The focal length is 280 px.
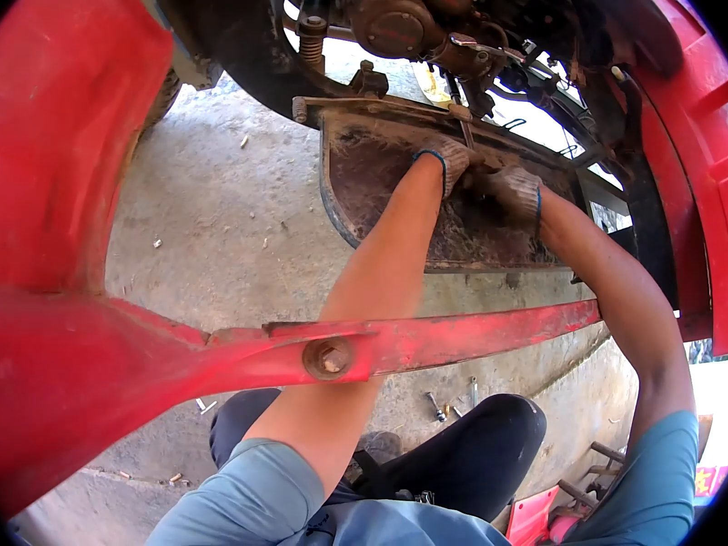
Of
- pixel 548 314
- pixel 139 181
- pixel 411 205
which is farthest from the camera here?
pixel 139 181

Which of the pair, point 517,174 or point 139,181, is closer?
point 517,174

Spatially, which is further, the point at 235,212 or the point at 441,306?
the point at 441,306

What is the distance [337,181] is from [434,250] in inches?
6.84

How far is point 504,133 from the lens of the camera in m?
0.478

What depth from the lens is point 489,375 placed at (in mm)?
769

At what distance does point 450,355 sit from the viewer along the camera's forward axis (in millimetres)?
148

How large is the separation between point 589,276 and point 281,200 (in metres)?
0.641

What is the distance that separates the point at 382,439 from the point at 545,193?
0.637m

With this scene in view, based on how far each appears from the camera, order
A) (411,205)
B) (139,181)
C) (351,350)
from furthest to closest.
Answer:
(139,181) → (411,205) → (351,350)

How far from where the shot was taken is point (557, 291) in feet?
3.078

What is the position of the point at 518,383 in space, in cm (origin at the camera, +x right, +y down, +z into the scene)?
(53.2, 37.9, 80.2)

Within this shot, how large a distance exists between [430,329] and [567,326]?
16.4 centimetres

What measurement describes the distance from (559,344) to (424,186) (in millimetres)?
1029

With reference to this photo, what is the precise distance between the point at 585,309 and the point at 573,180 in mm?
554

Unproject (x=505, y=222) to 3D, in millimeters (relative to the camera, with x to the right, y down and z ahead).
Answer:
(209, -73, 370)

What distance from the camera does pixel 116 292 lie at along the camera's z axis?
0.495 metres

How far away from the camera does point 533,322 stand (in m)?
0.179

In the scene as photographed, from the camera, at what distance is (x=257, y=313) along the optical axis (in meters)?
0.596

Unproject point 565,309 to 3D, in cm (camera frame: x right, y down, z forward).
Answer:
(18.2, 3.4, 20.3)

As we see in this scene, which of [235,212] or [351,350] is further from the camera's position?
[235,212]

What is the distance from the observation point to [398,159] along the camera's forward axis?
0.419 metres

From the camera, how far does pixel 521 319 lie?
17.2 centimetres
